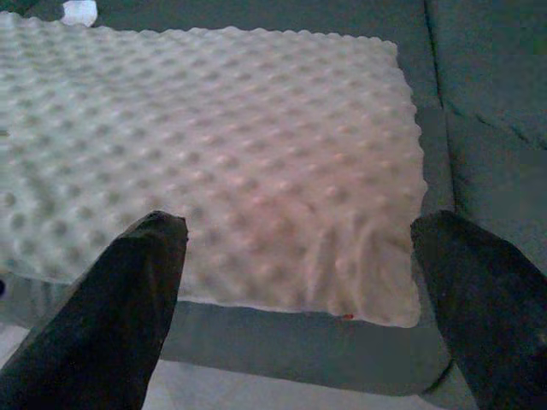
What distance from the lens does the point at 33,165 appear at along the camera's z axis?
230mm

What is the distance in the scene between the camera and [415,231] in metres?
0.10

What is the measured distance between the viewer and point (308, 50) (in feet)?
0.97

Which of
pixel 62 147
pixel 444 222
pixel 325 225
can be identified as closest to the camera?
pixel 444 222

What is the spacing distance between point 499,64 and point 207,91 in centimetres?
32.8

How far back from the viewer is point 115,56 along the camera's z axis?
0.30 meters

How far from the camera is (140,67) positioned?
0.29 metres

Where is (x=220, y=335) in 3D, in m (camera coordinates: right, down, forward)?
(-0.039, 0.096, 0.249)

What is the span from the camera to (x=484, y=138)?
1.068 feet

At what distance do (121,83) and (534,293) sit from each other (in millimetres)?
294

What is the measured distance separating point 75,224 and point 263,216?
0.374ft

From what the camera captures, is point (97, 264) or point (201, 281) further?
point (201, 281)

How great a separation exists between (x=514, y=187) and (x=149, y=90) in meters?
0.31

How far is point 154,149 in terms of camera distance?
9.21 inches

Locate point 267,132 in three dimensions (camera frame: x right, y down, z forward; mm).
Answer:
(-5, -46, 237)

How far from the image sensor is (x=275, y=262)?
193 mm

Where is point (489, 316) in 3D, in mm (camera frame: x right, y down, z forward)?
(42, 23, 68)

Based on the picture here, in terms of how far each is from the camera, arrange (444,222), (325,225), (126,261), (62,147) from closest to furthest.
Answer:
(126,261) → (444,222) → (325,225) → (62,147)

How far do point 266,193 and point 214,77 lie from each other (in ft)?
0.41

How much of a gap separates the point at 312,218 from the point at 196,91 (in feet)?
0.47

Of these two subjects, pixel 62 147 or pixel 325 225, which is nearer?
pixel 325 225

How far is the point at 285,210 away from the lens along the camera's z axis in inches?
7.94

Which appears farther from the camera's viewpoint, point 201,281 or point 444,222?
point 201,281
